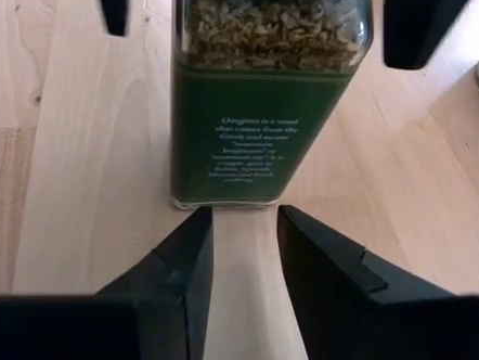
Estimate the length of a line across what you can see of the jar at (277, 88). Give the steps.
Real span ≈ 3.9 cm
Opposite edges: (172, 88), (344, 88)
Apparent span = 344 − 172 = 172 px
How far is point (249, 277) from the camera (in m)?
0.129
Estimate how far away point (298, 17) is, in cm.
6.9
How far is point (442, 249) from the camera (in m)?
0.143
